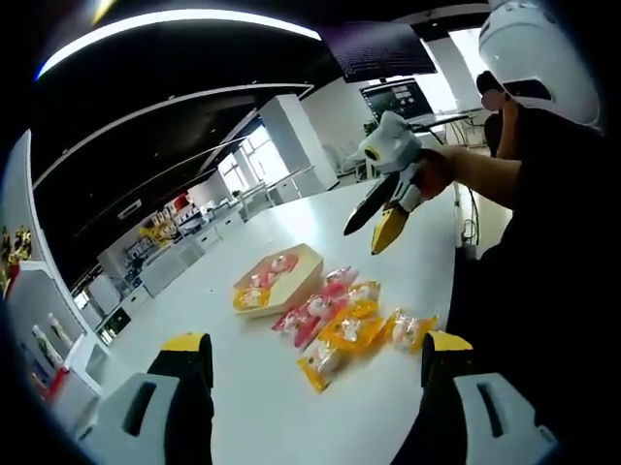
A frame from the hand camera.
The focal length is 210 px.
> Camera-to-spot at pixel x=219, y=141 range in m? Tell me briefly.
The depth is 4.79 m.
> Roughly how far is the spot at pixel x=219, y=141 from the spot at pixel x=336, y=182 in the actual scene in m? Tell me briefly.
I'd say 3.44 m.
> From the camera's point of view, is the spot at pixel x=491, y=188 or the spot at pixel x=243, y=111 farther away? Tell me briefly.
The spot at pixel x=243, y=111 is further away.
